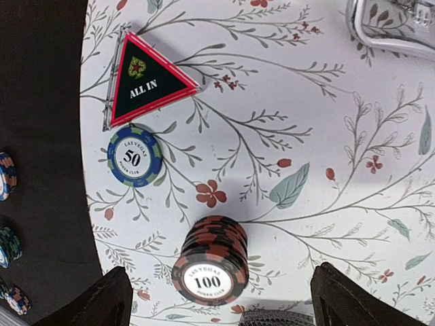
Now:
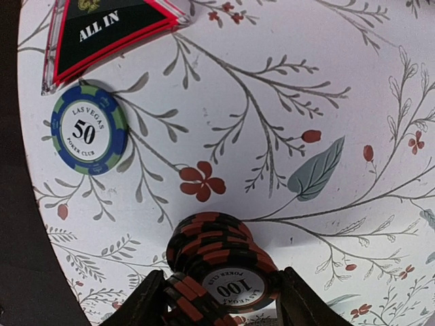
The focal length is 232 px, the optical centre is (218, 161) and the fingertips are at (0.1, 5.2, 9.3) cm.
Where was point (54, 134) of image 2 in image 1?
[109, 158]
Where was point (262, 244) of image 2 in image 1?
[254, 241]
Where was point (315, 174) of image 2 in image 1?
[289, 189]
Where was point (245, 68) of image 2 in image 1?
[237, 119]
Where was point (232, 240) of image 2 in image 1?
[230, 235]
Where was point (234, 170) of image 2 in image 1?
[232, 186]
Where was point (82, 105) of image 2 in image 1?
[131, 140]
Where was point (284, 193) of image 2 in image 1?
[267, 203]
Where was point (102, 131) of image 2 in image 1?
[145, 158]
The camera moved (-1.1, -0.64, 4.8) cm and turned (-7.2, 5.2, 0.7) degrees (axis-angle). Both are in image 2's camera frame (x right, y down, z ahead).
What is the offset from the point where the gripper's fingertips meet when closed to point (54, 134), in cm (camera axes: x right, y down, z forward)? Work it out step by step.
Same point in image 1: (109, 158)
Lens distortion: too large to triangulate
Estimated depth ~ 8.7 cm
Right of the camera ~ -7.5 cm
Down from the camera ~ -1.2 cm
From the fingertips = (right, down, depth) - fingertips = (-7.5, -1.2, 8.7) - (0.1, 5.2, 9.3) = (-7.6, -6.4, -0.6) cm
Between the fingers? no
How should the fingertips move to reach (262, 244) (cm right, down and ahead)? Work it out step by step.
Same point in image 1: (254, 241)
Lens distortion: small
Without the rotation = (254, 241) rotated by (7.2, -5.2, -0.7) degrees = (233, 209)
Parallax in y = 209 - 244 = -35 px
Pixels from centre = 209 - 161 = 48 px
Depth = (focal length * move down - pixels from centre * move ahead) / parallax = (232 * (-0.64) - 48 * 4.8) / (-35) = (-148.48 - 230.4) / (-35) = -378.88 / (-35) = 10.8 cm
Right of the camera ~ 2.2 cm
Down from the camera ~ 4.1 cm
From the fingertips = (right, down, depth) - fingertips = (2.2, 4.1, 10.8) - (0.1, 5.2, 9.3) = (2.1, -1.1, 1.5) cm
Between the fingers? no
